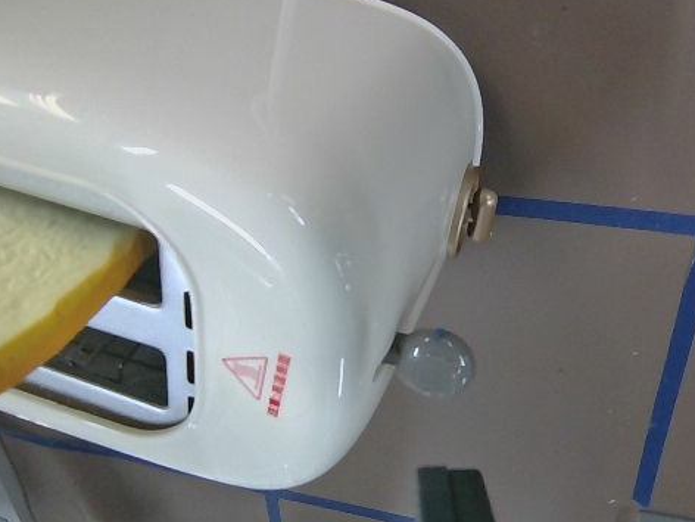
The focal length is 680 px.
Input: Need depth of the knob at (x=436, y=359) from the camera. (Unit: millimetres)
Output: I'd say 197 mm.
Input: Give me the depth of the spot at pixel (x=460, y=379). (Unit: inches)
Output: It's about 7.8 in away.
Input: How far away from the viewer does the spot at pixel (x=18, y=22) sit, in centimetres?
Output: Around 20.7 cm.
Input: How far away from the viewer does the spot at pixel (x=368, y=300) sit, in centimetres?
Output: Around 18.8 cm.
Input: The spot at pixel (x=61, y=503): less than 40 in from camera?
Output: yes
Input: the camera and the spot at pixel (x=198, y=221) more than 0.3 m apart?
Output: no
